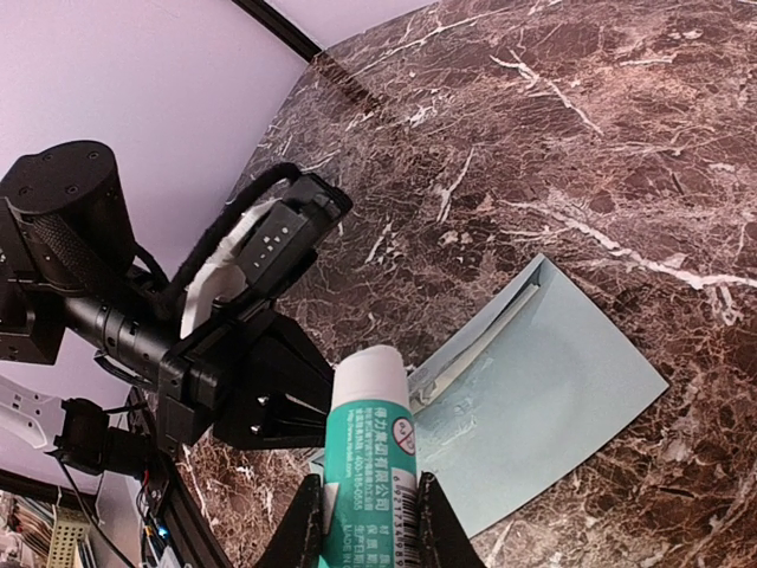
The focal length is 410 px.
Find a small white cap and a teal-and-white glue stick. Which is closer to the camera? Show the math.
Small white cap: pixel (371, 375), depth ≈ 10.4 cm
Teal-and-white glue stick: pixel (369, 472), depth ≈ 8.1 cm
Depths: 8.1 < 10.4
Answer: teal-and-white glue stick
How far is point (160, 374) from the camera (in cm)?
15.6
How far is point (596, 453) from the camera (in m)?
0.162
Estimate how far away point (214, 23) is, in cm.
62.0
